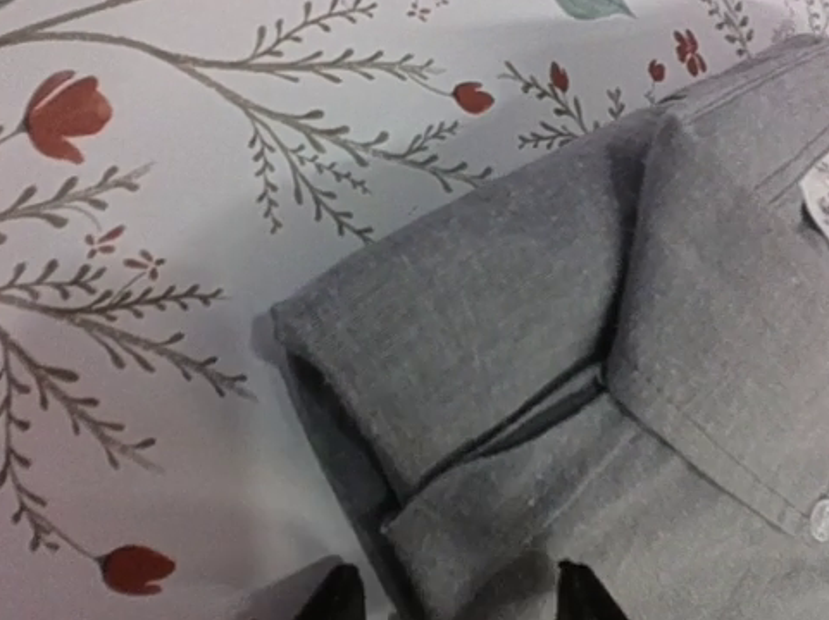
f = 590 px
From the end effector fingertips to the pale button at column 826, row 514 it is 0.11 metres.
